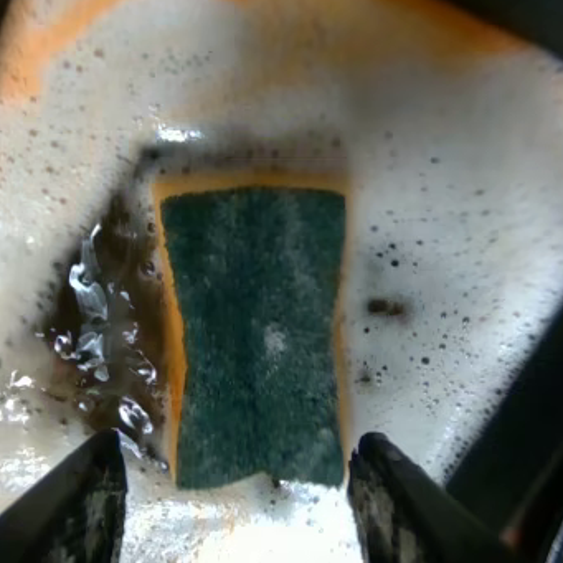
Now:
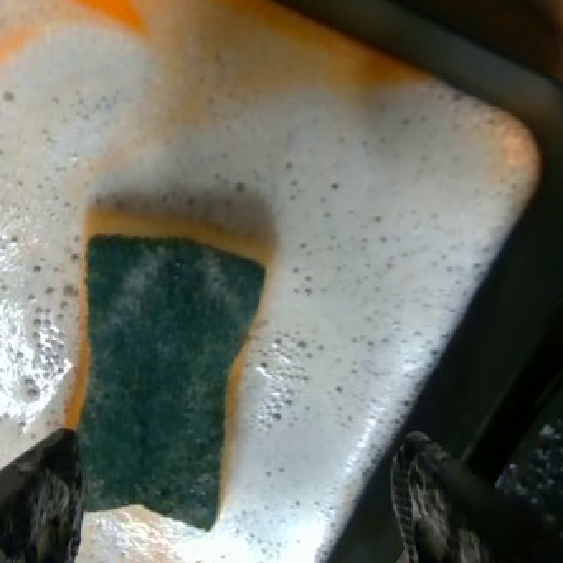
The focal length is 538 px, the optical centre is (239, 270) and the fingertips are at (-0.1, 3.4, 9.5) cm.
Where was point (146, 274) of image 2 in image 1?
[225, 228]
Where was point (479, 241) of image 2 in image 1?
out of view
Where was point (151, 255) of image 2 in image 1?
[226, 205]
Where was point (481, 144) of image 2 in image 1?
out of view
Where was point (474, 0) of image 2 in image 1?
out of view
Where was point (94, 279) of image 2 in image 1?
[174, 242]
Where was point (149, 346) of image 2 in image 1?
[241, 303]
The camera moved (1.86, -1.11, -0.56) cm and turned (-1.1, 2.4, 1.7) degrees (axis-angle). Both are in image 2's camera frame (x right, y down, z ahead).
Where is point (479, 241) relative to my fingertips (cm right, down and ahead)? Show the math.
Match in image 1: out of view, so can't triangulate
Depth by eye ~ 16.7 cm
Right of the camera = (x - centre x) * depth / focal length = (479 - 239) * 16.7 / 538 = 7.4 cm
Down from the camera = (y - centre y) * depth / focal length = (241 - 270) * 16.7 / 538 = -0.9 cm
From the fingertips = (right, down, depth) - fingertips = (7.4, -0.9, 16.7) - (-0.1, 3.4, 9.5) = (7.5, -4.3, 7.2) cm
Between the fingers? no
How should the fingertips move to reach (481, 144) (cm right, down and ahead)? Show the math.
Match in image 1: out of view, so can't triangulate
Depth by eye ~ 15.9 cm
Right of the camera = (x - centre x) * depth / focal length = (481 - 239) * 15.9 / 538 = 7.2 cm
Down from the camera = (y - centre y) * depth / focal length = (144 - 270) * 15.9 / 538 = -3.7 cm
From the fingertips = (right, down, depth) - fingertips = (7.2, -3.7, 15.9) - (-0.1, 3.4, 9.5) = (7.3, -7.1, 6.4) cm
Between the fingers? no
